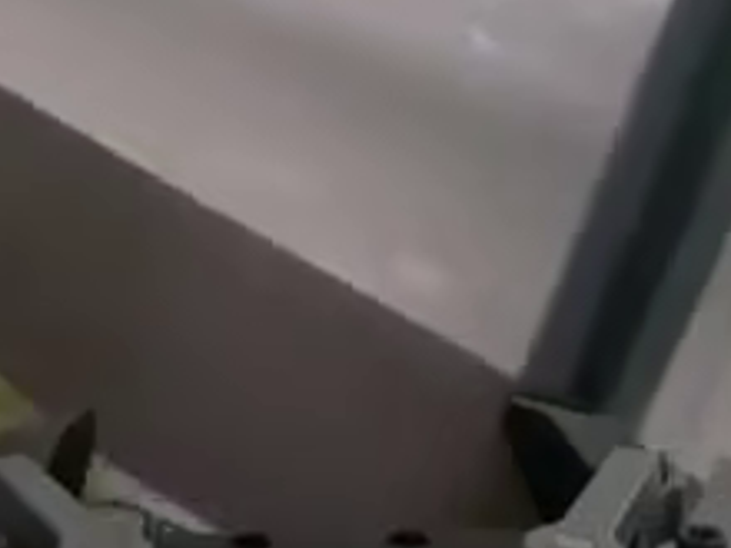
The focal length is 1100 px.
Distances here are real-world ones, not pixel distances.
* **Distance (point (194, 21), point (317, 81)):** 107 millimetres.
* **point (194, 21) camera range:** 756 millimetres.
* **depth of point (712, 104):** 585 millimetres.
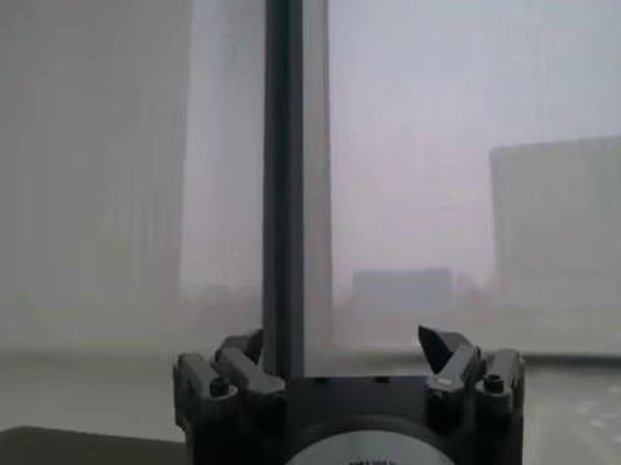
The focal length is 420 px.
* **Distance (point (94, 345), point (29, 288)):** 197 millimetres.
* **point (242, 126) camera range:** 831 millimetres.
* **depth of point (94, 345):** 835 millimetres.
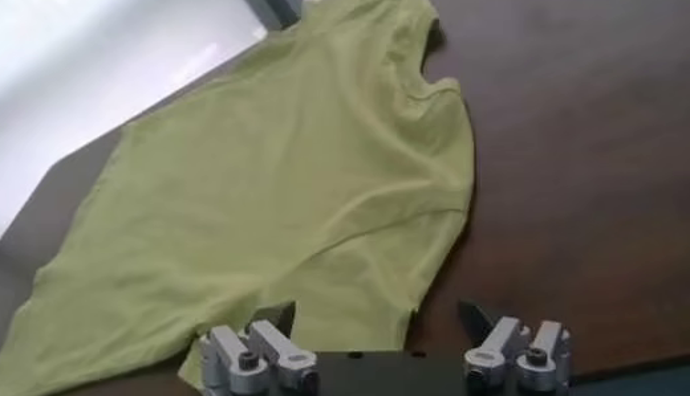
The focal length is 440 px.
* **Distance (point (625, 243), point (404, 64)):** 255 millimetres.
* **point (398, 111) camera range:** 354 millimetres.
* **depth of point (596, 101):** 264 millimetres.
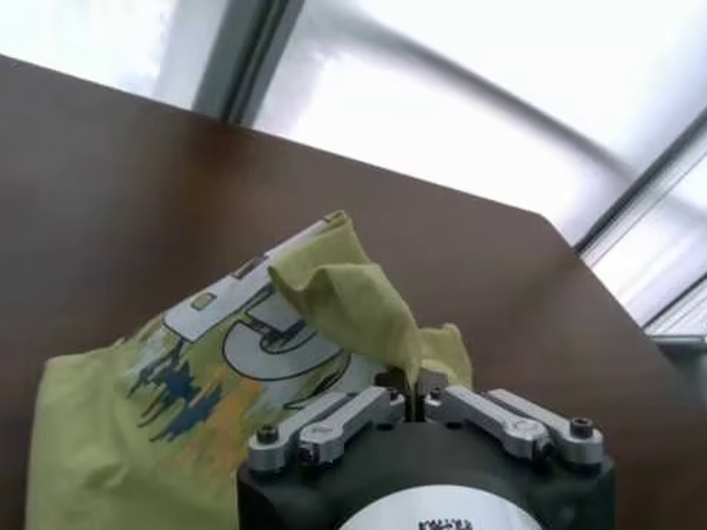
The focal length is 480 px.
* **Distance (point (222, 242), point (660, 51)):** 1058 millimetres.
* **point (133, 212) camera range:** 405 millimetres.
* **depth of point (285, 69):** 764 millimetres.
